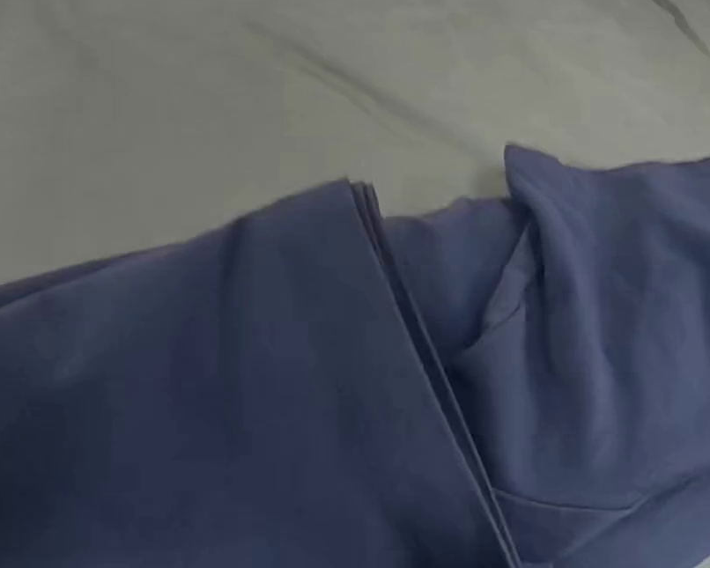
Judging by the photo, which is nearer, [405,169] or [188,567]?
[188,567]

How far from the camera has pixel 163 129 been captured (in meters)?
0.203

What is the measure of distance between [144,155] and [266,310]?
0.375 ft

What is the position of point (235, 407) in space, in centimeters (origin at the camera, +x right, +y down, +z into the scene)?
(-2.9, 2.8, 11.5)

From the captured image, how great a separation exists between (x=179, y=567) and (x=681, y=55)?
55.8cm

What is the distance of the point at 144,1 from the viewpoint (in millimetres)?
291

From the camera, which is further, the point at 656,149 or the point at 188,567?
the point at 656,149

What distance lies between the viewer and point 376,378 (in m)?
0.110

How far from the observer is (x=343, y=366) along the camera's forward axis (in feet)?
0.366

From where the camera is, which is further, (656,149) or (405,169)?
(656,149)

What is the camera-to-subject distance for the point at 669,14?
19.59 inches

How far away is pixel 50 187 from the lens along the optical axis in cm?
17.6

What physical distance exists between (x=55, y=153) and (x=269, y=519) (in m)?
0.173

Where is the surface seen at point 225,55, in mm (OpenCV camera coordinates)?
(-71, -121, 247)

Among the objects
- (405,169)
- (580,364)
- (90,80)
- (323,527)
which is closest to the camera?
(323,527)

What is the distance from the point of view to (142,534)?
113mm

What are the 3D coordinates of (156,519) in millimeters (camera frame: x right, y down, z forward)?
(-53, 57, 113)

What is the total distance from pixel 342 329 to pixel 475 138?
5.81 inches

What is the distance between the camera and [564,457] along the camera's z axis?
12.3 cm

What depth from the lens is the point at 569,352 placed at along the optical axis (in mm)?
133

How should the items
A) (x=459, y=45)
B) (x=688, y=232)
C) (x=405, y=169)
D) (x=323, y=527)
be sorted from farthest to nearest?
(x=459, y=45) → (x=405, y=169) → (x=688, y=232) → (x=323, y=527)
